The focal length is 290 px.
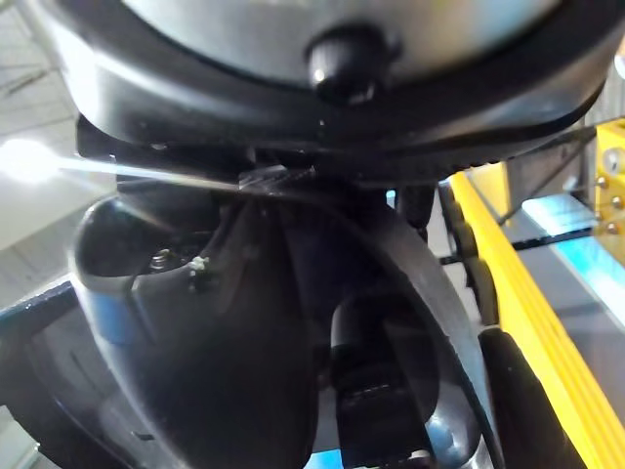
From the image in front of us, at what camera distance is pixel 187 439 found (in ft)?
0.210

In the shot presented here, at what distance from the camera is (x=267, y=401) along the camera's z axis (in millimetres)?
68

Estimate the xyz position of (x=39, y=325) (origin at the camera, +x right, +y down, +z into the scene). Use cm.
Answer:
(-9.0, 2.8, 9.4)

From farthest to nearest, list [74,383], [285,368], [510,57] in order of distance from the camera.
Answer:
[74,383] > [285,368] > [510,57]

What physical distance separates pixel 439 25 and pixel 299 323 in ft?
0.215

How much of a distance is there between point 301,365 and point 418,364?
0.103 feet

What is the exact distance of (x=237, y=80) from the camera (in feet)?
0.160

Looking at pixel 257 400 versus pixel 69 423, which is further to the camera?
pixel 69 423

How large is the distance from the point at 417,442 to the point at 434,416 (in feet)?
0.036

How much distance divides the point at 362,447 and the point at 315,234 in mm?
54

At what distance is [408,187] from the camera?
9.6cm

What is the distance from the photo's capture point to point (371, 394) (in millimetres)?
76

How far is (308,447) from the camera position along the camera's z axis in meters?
0.075

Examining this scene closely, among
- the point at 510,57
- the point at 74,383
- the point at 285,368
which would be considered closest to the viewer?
the point at 510,57

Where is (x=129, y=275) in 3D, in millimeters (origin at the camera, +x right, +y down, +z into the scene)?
(-36, 7, 57)

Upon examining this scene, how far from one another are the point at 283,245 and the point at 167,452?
5.1 centimetres

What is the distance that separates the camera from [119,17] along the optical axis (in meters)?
0.042

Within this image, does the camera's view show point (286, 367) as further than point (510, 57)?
Yes

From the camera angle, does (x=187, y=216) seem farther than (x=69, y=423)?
No

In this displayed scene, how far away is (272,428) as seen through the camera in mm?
70

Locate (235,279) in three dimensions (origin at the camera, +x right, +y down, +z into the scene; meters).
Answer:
(-0.017, 0.008, 0.059)

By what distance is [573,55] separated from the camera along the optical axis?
0.155ft
